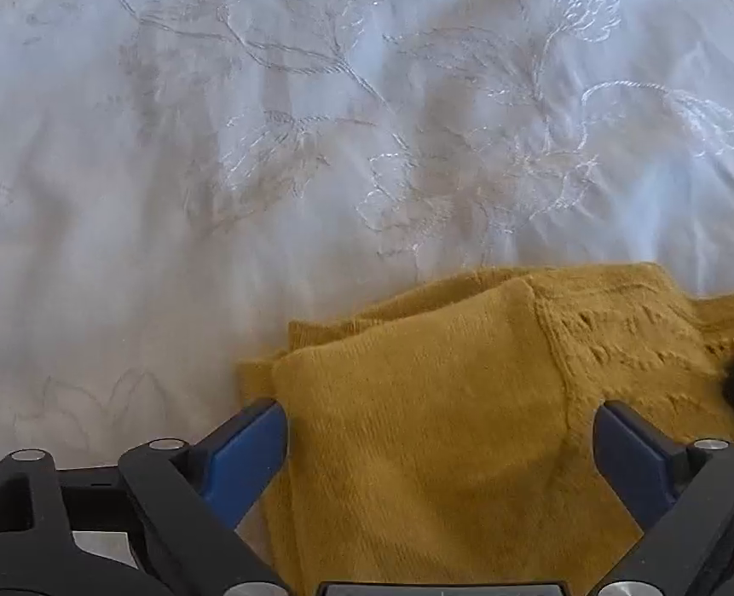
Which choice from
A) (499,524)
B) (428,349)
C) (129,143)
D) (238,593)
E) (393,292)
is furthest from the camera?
(129,143)

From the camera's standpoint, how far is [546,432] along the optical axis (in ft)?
0.501

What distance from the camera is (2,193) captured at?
207 millimetres

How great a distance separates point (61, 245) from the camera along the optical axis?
199 millimetres

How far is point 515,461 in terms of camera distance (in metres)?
0.151

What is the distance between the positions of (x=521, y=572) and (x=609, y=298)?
8.4cm

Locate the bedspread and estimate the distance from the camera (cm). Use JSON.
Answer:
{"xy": [364, 37], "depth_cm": 25.3}

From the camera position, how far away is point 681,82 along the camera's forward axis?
0.255 metres

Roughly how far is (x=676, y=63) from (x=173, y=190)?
9.06 inches

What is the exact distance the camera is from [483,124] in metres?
0.231

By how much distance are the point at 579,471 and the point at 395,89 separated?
0.526ft

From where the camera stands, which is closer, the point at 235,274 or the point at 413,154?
the point at 235,274

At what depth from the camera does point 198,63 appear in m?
0.238

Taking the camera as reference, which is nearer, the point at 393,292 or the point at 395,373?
the point at 395,373

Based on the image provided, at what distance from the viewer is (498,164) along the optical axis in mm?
221

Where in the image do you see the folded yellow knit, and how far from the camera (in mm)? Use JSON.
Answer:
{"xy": [449, 464], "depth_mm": 153}

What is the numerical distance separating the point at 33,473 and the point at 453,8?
9.98 inches

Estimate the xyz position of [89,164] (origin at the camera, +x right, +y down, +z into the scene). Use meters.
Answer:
(-0.103, -0.047, 0.215)

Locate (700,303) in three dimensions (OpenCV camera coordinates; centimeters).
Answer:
(10.6, 0.3, 18.3)
